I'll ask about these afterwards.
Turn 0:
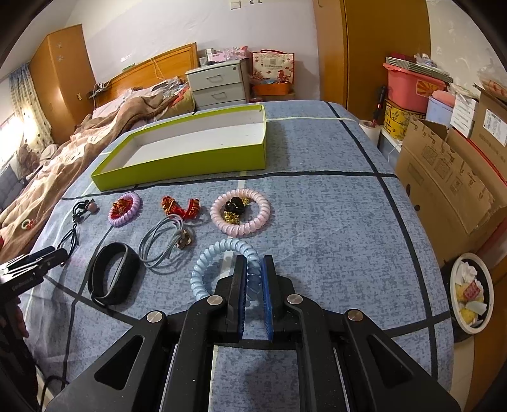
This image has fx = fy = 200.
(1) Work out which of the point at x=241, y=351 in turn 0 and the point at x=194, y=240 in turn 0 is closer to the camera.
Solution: The point at x=241, y=351 in turn 0
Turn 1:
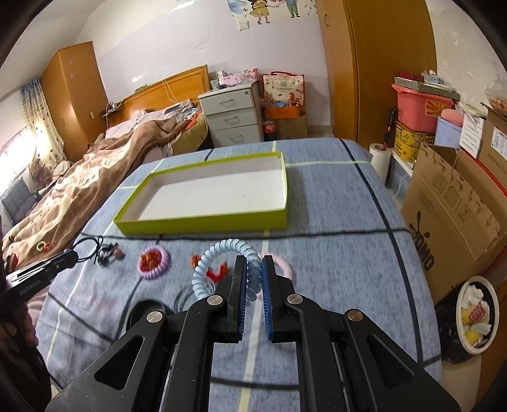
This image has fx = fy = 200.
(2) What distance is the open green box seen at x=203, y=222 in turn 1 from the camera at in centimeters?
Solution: 23.5 cm
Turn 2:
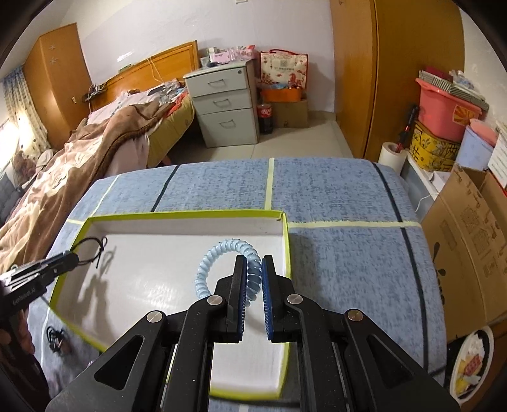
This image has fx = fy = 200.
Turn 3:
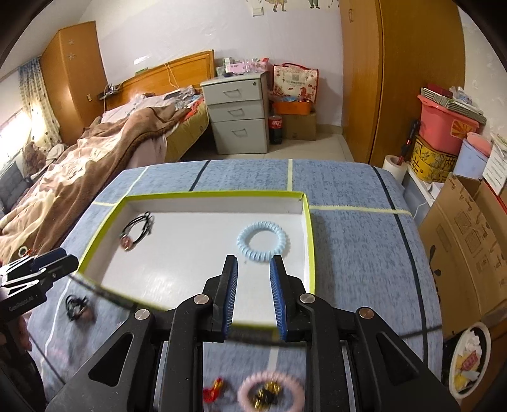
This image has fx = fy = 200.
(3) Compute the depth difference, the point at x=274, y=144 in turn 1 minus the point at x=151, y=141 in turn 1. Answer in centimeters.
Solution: -41.7 cm
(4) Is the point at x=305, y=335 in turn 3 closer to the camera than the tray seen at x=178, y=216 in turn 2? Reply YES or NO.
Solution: YES
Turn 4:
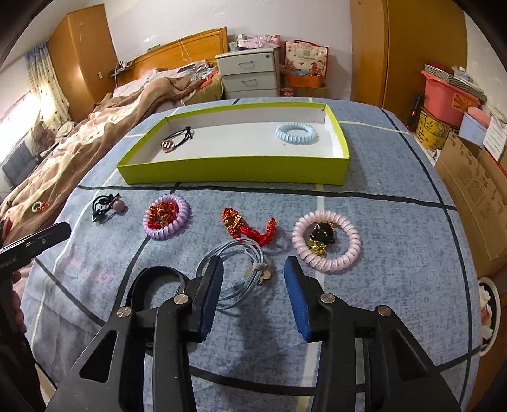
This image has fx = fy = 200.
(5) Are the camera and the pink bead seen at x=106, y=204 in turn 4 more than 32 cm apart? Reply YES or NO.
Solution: NO
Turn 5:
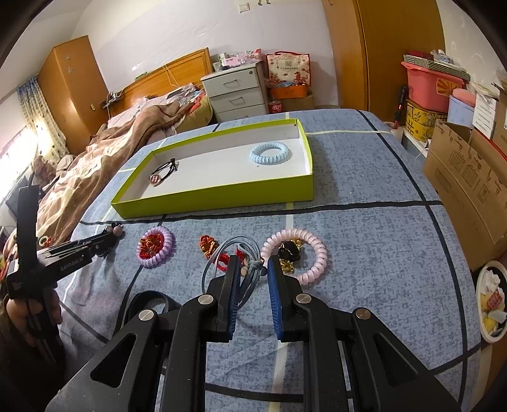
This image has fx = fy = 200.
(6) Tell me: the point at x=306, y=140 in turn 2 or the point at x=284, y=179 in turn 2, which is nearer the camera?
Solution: The point at x=284, y=179 in turn 2
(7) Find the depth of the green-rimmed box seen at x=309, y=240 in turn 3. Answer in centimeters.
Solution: 17.8 cm
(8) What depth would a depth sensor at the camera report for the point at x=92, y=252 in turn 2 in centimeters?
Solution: 20.4 cm
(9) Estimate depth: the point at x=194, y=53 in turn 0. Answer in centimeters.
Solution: 120.2 cm
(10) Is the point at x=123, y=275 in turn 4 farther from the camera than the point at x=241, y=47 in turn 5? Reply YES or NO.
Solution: NO
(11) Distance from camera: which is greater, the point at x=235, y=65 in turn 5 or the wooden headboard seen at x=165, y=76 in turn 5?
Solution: The wooden headboard seen at x=165, y=76 in turn 5
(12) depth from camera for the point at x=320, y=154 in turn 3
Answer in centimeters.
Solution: 129.3 cm
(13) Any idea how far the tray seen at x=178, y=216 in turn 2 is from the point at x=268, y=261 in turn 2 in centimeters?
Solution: 12.0 cm
